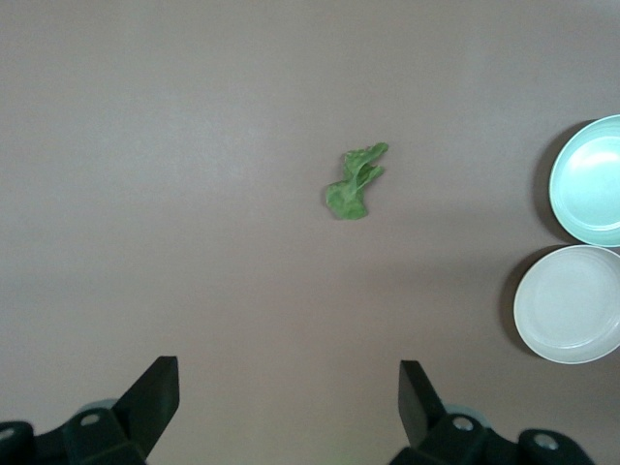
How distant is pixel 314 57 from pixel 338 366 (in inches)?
19.85

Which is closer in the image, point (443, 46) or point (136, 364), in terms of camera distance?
point (443, 46)

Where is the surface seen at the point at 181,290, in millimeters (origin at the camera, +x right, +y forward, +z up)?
(-222, 633, -90)

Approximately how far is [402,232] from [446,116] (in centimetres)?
19.0

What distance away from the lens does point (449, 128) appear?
58.1 cm

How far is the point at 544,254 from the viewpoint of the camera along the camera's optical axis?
60.5 centimetres

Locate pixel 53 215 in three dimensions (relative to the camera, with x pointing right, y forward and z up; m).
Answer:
(-0.431, 0.619, 0.035)

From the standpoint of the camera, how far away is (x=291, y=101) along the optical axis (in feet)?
1.907

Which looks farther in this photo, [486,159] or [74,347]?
[74,347]

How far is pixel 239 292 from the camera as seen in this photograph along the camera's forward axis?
631 millimetres

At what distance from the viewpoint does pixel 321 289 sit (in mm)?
626

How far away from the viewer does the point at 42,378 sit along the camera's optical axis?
66.4 cm

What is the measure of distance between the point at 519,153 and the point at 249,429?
65.1 cm

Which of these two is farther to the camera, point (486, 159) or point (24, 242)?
point (24, 242)

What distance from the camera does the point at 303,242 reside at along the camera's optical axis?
0.615m

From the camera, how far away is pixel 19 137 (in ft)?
1.969

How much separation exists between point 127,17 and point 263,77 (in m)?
0.227

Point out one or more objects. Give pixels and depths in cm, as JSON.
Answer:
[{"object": "beige-pink plate", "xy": [569, 303], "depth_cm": 61.0}, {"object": "dark green lettuce", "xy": [355, 185], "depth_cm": 56.6}, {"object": "pale mint-green plate", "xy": [591, 179], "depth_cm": 57.6}]
